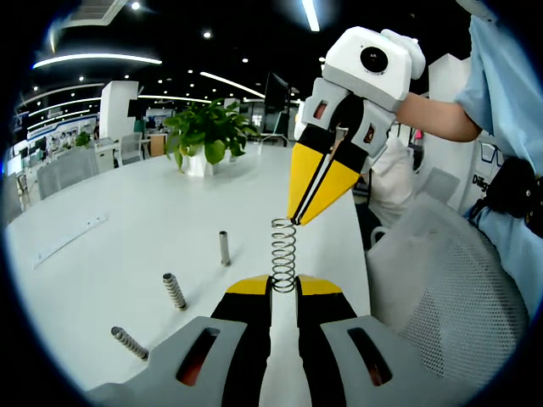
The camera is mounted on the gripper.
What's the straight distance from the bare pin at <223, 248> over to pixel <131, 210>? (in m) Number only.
0.323
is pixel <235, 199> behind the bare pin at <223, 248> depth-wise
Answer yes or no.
Yes
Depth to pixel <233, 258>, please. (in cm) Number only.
27.1
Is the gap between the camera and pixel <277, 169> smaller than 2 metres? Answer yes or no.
Yes
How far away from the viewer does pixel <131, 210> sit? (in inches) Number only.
13.7
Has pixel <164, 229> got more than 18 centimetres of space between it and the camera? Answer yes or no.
Yes
